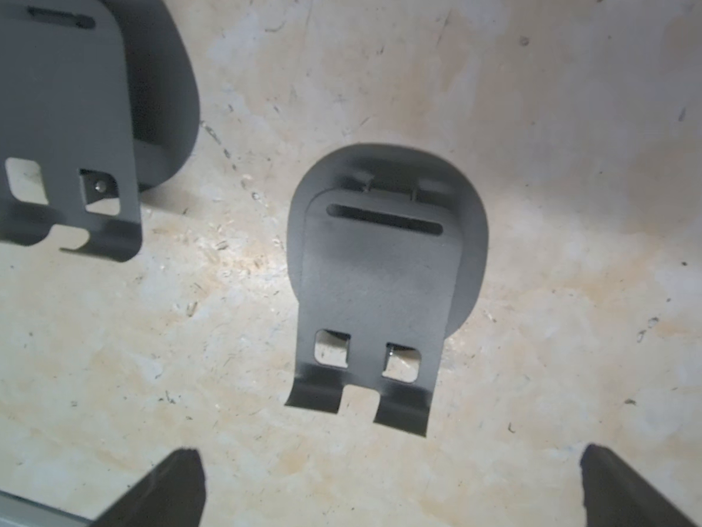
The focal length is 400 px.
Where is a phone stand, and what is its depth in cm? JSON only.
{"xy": [378, 284], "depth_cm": 14.9}
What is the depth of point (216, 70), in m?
0.148
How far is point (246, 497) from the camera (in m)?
0.212
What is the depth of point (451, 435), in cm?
18.5
